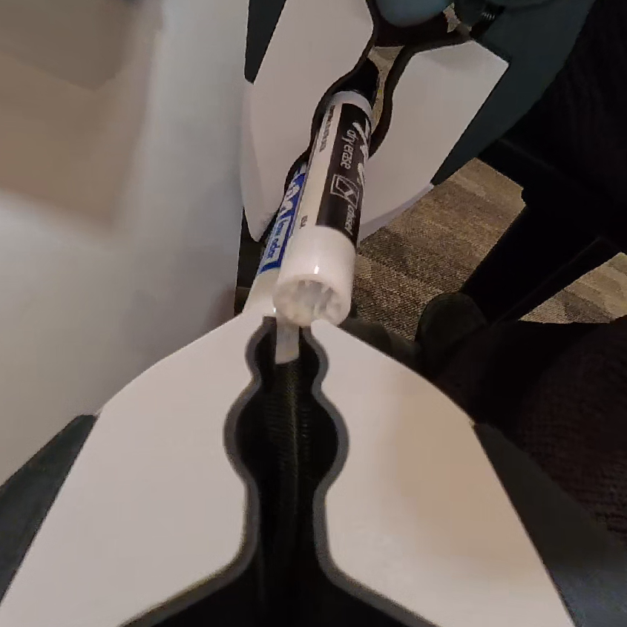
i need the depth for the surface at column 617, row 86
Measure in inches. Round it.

12 in, roughly.

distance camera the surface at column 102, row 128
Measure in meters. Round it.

Close to 0.25 m.

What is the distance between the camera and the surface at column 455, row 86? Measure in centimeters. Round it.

It's about 19 cm away.

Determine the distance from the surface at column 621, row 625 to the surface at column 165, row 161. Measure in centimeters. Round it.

About 24 cm, straight-line.

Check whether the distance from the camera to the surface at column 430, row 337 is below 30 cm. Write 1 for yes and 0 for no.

0

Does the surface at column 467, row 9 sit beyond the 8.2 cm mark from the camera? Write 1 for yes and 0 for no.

1

